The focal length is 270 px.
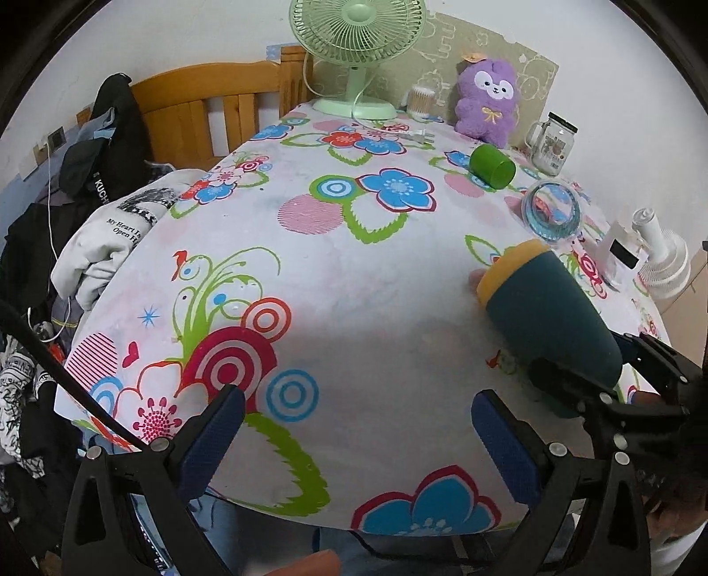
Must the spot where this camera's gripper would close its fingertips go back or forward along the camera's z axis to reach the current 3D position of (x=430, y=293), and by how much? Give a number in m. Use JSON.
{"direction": "forward", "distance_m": 0.052}

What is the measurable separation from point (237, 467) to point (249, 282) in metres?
0.115

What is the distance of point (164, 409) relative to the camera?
4.45 inches

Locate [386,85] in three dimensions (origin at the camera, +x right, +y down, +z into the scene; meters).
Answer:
(0.069, -0.519, 0.471)

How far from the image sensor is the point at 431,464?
11.8 cm

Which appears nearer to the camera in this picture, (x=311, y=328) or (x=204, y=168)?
(x=311, y=328)

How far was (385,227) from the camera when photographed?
0.721 feet

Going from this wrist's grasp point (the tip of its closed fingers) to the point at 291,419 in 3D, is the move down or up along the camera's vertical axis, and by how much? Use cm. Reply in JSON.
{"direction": "down", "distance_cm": 1.9}

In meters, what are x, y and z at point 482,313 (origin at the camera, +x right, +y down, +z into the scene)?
(0.089, 0.003, 0.179)

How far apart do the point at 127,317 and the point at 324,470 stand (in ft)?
0.536

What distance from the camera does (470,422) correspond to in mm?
133

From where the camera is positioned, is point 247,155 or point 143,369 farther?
point 247,155

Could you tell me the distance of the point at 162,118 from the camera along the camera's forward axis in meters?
0.492

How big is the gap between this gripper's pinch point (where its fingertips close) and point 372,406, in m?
0.017

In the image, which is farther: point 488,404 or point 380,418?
point 380,418

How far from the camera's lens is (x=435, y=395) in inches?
5.54

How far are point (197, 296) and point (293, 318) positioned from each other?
69 millimetres

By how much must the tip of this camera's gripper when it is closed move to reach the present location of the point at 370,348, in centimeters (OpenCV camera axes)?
(0.8, -1.3, 2.3)

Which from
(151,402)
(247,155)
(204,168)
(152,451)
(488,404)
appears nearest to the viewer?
(152,451)

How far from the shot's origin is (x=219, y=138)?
595mm

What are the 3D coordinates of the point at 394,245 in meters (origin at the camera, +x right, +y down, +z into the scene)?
(0.029, -0.050, 0.207)

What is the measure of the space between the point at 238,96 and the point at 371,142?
1.509 feet

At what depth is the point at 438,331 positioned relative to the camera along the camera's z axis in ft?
0.544

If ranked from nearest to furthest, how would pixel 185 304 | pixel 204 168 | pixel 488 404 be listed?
pixel 488 404 → pixel 185 304 → pixel 204 168

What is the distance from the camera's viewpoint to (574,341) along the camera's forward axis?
0.114m

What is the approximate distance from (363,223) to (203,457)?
7.90 inches

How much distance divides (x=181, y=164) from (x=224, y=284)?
0.796 m
